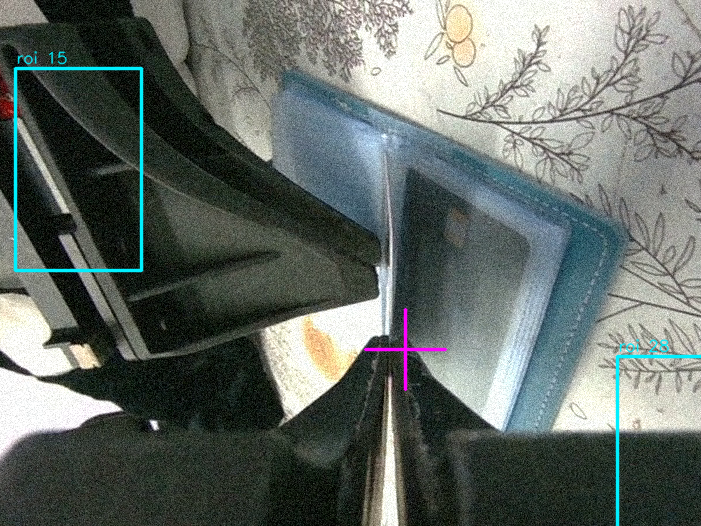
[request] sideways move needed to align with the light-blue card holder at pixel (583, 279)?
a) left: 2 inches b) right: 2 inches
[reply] b) right: 2 inches
